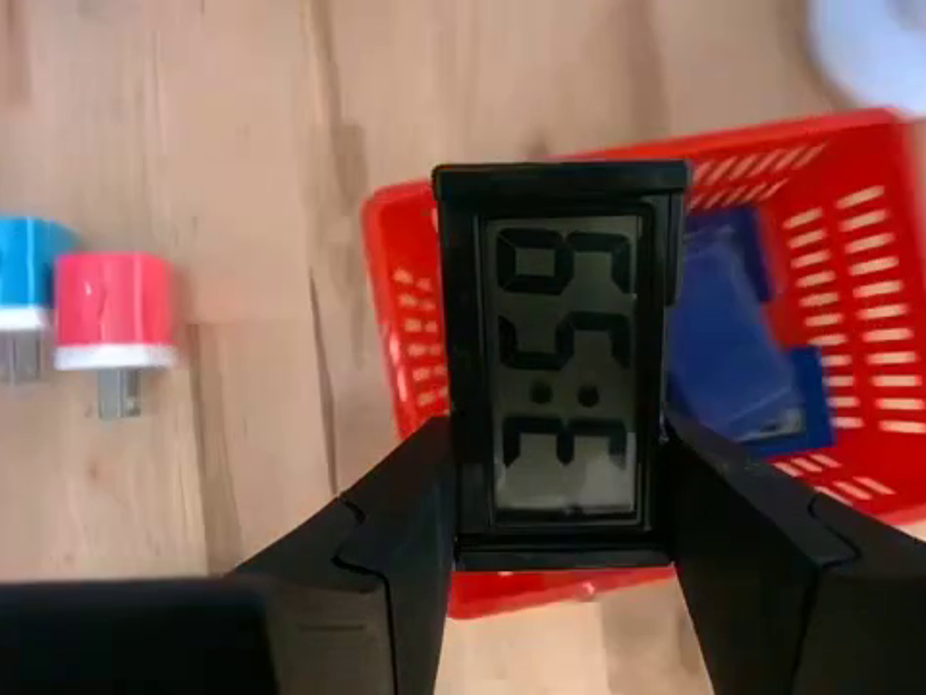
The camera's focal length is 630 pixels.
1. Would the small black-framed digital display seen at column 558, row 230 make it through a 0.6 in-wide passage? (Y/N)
N
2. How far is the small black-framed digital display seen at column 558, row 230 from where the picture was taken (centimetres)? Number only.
9.1
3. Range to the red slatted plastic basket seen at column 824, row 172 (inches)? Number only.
7.6
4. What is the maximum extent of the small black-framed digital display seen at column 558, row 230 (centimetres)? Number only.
6.3
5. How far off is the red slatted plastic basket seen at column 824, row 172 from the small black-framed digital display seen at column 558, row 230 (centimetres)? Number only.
14.2
